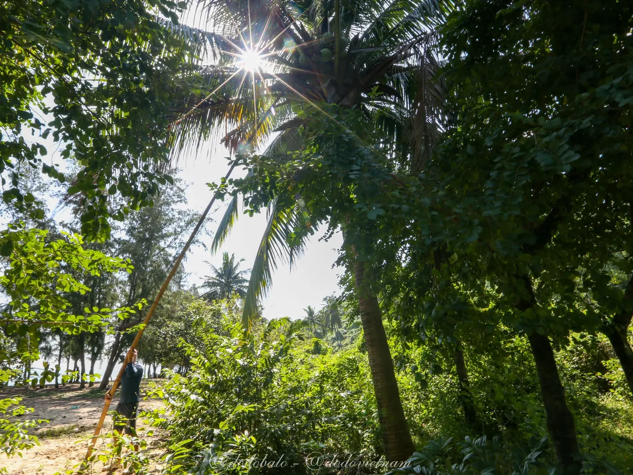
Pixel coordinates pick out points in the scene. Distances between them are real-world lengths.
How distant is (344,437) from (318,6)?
6.17m

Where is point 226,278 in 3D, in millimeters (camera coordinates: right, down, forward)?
(-7355, 3326, 31098)

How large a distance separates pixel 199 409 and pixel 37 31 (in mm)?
3553

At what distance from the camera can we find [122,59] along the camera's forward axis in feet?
6.49

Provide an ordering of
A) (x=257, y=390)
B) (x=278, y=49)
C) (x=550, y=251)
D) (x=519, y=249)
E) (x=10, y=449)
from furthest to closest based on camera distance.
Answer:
1. (x=278, y=49)
2. (x=257, y=390)
3. (x=10, y=449)
4. (x=550, y=251)
5. (x=519, y=249)

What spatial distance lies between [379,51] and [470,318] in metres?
4.91

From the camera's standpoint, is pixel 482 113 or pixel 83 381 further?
pixel 83 381

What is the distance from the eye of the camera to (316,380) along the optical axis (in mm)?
5337

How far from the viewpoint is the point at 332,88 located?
17.6 ft

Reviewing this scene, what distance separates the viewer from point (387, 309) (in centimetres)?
424

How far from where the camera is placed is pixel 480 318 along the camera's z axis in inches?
84.5

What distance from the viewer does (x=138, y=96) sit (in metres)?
2.14

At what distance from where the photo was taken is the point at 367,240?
250 cm

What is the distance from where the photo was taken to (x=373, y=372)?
4407mm

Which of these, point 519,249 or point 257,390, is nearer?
point 519,249

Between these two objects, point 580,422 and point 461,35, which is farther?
point 580,422

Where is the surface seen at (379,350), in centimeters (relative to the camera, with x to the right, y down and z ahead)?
(74, 131, 444)

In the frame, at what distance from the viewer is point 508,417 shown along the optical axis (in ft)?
19.1

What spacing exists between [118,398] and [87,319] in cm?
1610

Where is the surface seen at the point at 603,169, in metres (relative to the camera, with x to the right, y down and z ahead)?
(1.61, -0.39, 2.17)

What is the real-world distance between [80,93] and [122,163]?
0.45 meters

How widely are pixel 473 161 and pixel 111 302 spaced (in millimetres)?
21872

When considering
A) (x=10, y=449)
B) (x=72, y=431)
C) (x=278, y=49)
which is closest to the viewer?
(x=10, y=449)
